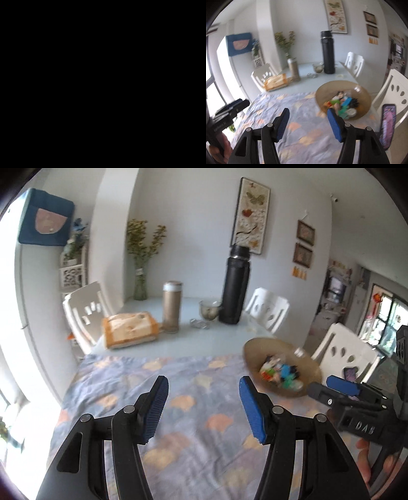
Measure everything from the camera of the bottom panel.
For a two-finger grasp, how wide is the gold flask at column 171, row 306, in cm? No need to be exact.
approx. 7 cm
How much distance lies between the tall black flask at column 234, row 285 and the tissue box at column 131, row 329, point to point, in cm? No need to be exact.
approx. 47 cm
